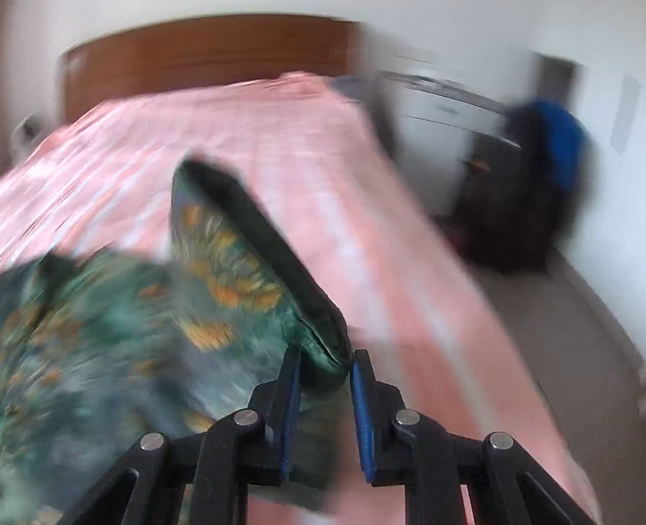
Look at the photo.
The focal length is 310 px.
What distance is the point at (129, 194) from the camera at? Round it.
Roughly 65 cm.
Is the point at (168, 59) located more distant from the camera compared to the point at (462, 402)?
Yep.
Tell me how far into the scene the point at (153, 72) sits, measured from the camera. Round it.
Roughly 132 cm.
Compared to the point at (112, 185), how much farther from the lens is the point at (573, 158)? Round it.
Roughly 53 cm.
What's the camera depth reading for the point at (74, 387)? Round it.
Roughly 21 cm.
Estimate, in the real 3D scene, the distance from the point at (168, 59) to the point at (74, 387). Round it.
Roughly 179 cm.
